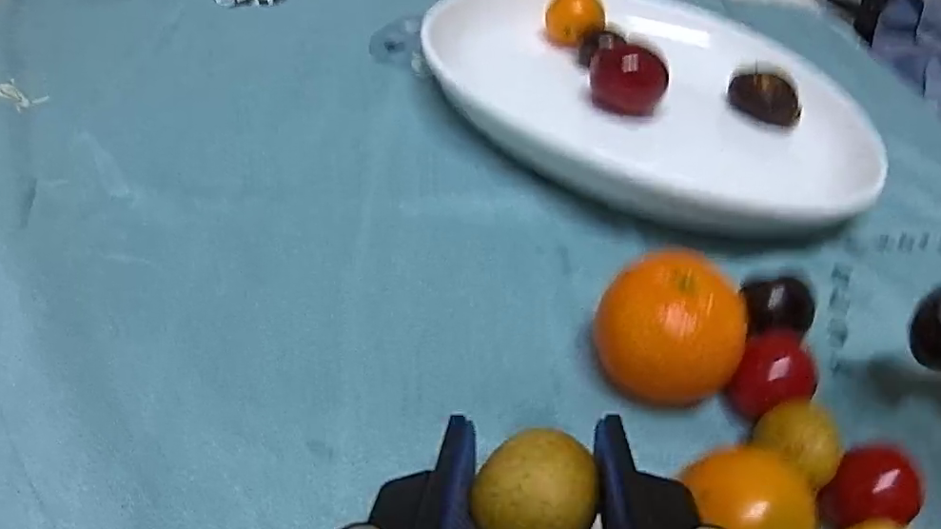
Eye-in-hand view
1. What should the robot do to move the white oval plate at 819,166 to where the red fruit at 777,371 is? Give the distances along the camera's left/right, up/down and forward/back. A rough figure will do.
8cm left, 9cm down, 13cm back
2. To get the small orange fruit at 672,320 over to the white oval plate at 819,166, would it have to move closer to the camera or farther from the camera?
farther
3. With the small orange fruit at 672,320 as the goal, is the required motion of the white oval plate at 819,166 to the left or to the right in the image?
left
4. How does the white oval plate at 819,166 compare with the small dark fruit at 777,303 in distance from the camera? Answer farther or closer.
farther
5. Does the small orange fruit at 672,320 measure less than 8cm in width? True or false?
true
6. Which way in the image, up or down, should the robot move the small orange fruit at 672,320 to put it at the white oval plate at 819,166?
up
